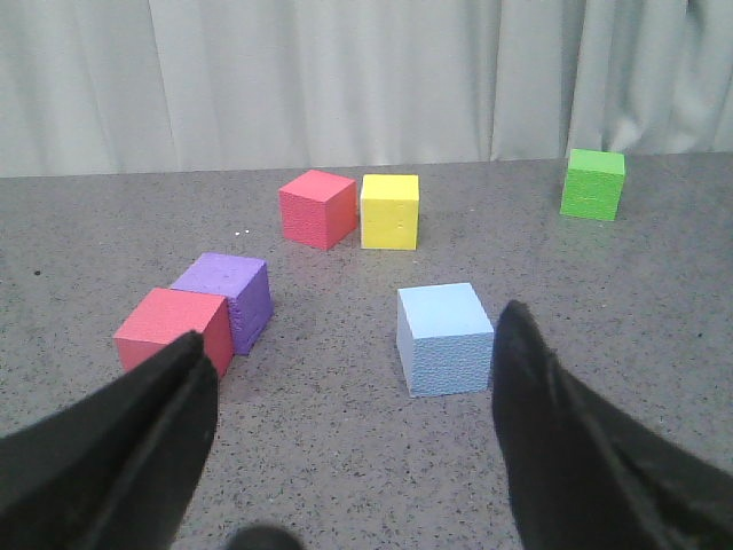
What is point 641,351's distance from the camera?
1.526ft

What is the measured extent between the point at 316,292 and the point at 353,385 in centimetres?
12.8

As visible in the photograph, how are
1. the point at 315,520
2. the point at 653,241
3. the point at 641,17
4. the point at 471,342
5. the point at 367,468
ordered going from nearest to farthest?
the point at 315,520 → the point at 367,468 → the point at 471,342 → the point at 653,241 → the point at 641,17

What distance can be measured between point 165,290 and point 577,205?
0.465m

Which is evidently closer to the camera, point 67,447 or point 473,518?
point 67,447

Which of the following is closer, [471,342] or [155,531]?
[155,531]

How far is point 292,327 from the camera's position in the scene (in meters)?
0.498

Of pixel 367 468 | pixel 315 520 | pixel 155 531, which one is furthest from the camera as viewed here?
pixel 367 468

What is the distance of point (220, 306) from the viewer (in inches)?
16.85

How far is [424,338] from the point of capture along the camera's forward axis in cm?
39.6

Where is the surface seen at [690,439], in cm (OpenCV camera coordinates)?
(22.2, 13.0, 38.9)

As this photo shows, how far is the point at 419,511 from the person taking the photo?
0.347 m

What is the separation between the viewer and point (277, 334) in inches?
19.33

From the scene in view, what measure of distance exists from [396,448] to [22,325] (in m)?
0.355

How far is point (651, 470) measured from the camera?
0.240 ft

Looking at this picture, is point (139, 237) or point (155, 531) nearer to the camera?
point (155, 531)

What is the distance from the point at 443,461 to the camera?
378 millimetres

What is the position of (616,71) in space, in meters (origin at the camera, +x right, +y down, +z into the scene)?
(0.339, -0.242, 0.770)

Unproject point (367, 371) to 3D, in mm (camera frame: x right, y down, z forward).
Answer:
(0, 98, 451)

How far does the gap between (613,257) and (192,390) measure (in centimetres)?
57.0

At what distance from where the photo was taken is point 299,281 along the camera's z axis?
0.559 metres

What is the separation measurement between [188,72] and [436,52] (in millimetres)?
320

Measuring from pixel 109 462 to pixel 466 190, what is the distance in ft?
2.239
